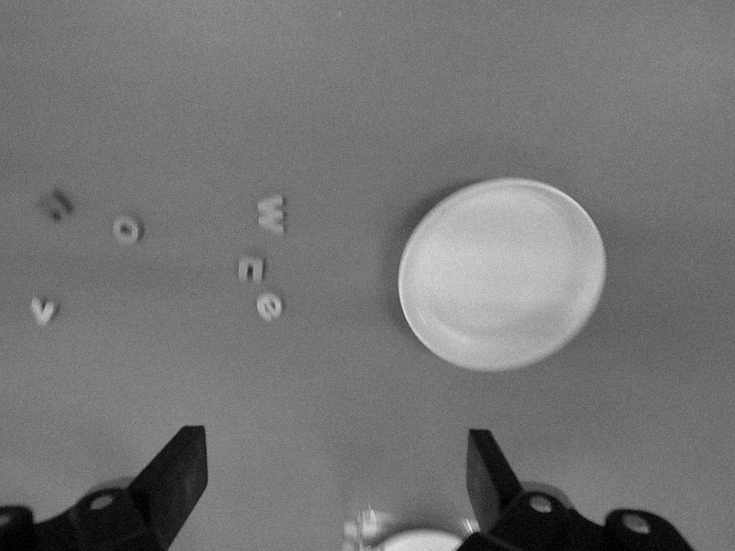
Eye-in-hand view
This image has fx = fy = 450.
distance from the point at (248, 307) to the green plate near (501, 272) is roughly 26.2 centimeters
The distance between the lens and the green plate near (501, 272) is 44.7 centimeters.
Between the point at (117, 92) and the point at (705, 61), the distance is 50.8 centimeters.
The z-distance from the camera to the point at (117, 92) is 38.6 centimeters.
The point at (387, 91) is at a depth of 38.5 centimeters.
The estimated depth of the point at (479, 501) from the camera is 13.1 centimeters.
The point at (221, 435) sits 53.3 centimeters from the camera.
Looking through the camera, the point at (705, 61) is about 37.6 centimeters away.
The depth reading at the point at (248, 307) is 46.6 centimeters.
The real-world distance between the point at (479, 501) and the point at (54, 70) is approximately 46.3 centimeters.
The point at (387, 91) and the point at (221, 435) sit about 42.9 centimeters from each other.
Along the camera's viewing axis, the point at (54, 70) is 37.9 centimeters out.
